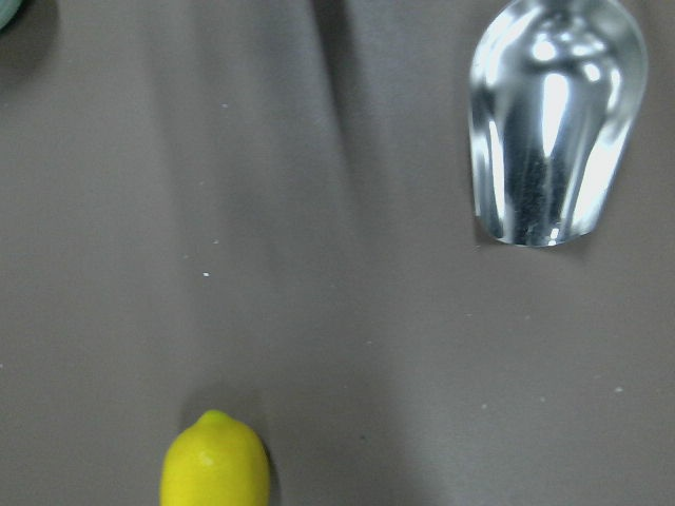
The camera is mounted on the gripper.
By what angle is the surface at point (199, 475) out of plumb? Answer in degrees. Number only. 73
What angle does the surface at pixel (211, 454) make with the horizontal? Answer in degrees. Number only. 37
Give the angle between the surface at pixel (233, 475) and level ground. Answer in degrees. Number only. 42
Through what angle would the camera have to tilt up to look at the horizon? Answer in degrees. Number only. 82
